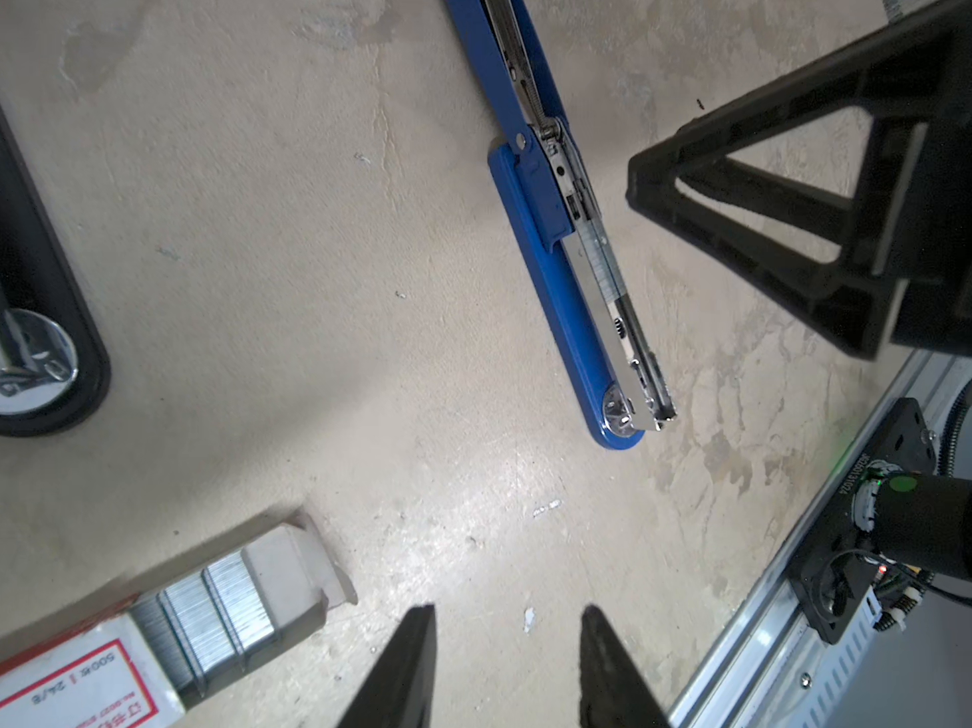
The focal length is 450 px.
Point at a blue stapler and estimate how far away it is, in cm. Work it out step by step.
Pixel: (536, 164)
Endpoints: (512, 228), (594, 198)
Size in the image = √((594 - 512)² + (228 - 198)²) = 87 px
Actual size ≈ 3.9 cm
Distance = focal length × actual size / size in the image = 450 × 3.9 / 87 = 20.2 cm
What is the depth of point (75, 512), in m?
0.142
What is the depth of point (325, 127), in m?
0.176
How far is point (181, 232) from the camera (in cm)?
15.5
